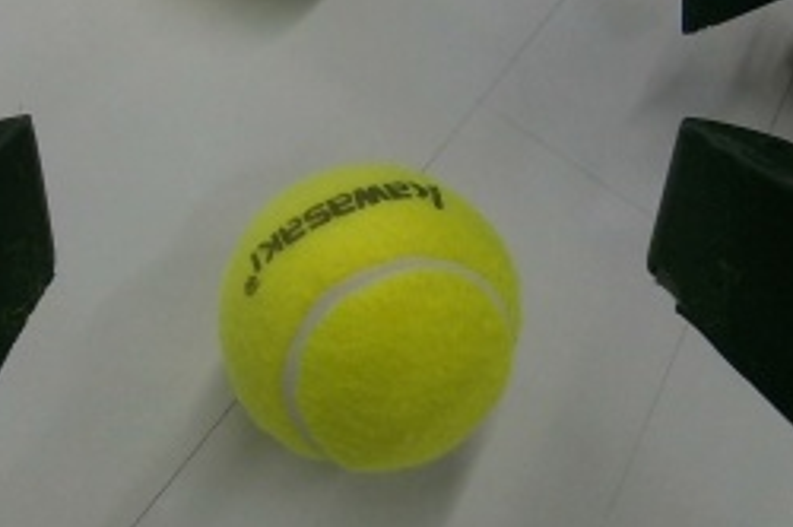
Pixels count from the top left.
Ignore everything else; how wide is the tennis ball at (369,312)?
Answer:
6.1 cm
